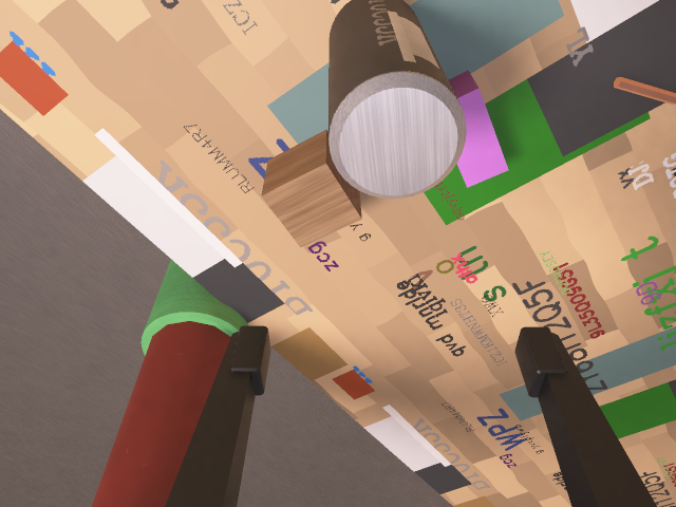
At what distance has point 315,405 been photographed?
5.007 ft

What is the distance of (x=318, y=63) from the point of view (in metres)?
0.313

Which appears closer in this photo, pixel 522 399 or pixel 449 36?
pixel 449 36

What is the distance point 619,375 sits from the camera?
49.7 centimetres

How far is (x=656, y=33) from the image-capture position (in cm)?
30.5

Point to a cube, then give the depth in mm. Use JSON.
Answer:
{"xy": [310, 191], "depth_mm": 315}

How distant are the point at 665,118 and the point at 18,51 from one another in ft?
1.311

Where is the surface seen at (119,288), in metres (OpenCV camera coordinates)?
(-0.514, 0.083, 1.238)

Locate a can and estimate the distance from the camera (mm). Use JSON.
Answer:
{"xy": [390, 102], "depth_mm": 189}

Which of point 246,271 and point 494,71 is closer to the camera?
point 494,71

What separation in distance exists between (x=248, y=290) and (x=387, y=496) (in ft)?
5.514

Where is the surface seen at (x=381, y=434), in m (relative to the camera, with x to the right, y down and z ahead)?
(0.046, 0.191, 0.553)

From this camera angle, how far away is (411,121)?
0.636 feet

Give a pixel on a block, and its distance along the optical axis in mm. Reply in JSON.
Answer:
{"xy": [479, 136], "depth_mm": 312}

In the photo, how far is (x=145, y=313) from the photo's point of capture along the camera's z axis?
128.8 cm

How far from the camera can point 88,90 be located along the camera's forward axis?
32.1 cm

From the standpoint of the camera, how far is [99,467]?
67.69 inches

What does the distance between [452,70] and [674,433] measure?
48.3cm

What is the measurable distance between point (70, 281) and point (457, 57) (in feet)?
3.803

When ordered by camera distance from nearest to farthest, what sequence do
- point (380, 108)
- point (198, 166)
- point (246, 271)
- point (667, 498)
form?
point (380, 108)
point (198, 166)
point (246, 271)
point (667, 498)
